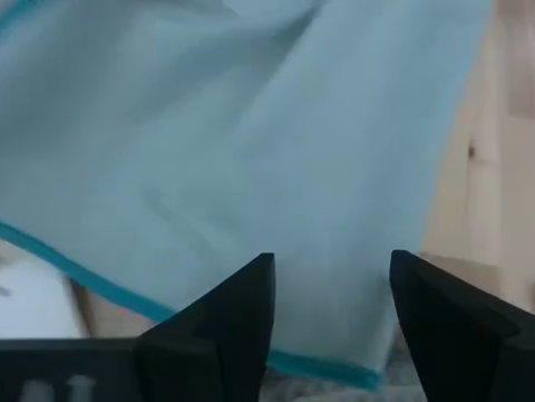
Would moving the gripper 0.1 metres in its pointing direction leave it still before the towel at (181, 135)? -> no
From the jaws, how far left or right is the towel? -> 0.056 metres to the left
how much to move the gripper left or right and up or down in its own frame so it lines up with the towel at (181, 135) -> 0.056 metres to the left and 0.032 metres up
